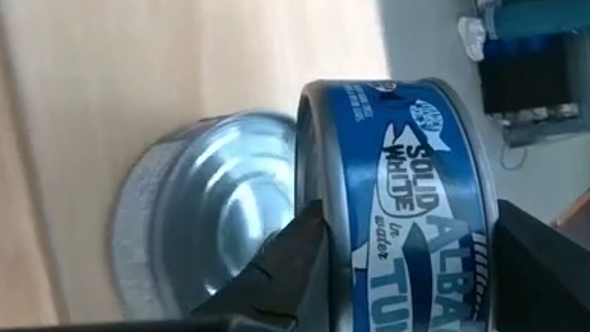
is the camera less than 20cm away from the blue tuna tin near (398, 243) yes
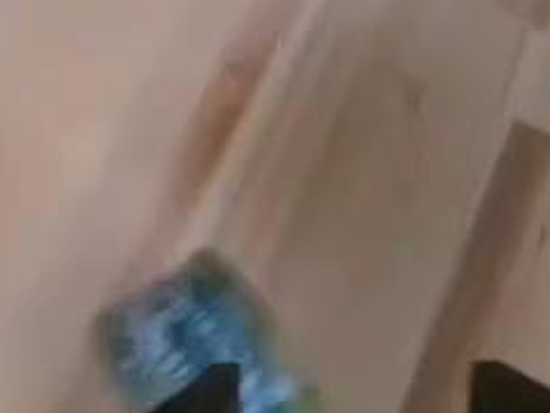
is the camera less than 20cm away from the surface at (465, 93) no
